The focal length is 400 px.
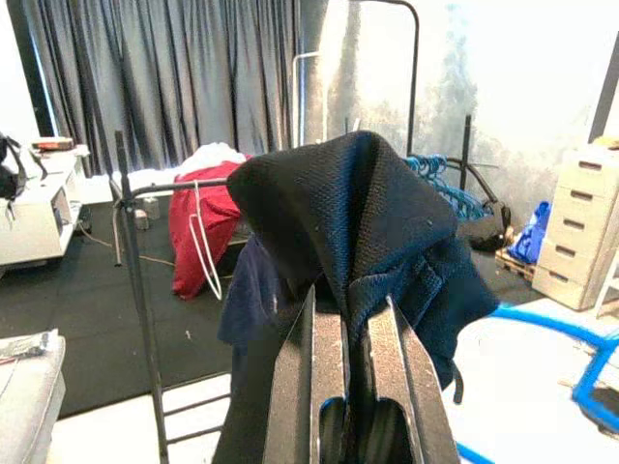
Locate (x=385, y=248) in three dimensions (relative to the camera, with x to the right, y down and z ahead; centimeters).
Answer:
(1.6, 0.4, 8.7)

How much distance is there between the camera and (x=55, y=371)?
108.4cm

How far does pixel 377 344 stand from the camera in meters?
0.071

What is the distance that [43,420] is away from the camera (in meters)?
0.983

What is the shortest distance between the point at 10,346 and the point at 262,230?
4.622ft

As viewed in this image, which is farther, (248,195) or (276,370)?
(248,195)

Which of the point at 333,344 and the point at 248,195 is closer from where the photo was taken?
the point at 333,344

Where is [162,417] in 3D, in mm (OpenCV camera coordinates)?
(-412, 516, 1059)

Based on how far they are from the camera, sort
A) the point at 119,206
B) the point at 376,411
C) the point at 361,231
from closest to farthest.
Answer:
the point at 376,411, the point at 361,231, the point at 119,206

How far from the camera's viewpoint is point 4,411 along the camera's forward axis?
3.063 feet

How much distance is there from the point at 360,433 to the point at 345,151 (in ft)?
0.201

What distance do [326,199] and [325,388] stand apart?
0.139ft

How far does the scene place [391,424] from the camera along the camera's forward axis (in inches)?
2.47

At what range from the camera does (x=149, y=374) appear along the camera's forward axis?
90.8 cm

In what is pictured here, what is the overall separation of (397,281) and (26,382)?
127.5 centimetres

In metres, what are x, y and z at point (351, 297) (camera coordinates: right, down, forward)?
(0.008, 0.014, 0.078)

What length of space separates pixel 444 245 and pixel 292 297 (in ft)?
0.138

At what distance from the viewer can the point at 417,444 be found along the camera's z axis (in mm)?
69

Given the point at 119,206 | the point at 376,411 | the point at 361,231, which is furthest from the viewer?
the point at 119,206

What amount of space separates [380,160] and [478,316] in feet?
0.172

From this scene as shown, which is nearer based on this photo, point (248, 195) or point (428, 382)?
point (428, 382)

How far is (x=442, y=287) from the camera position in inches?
3.99

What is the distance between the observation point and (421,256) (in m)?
0.098
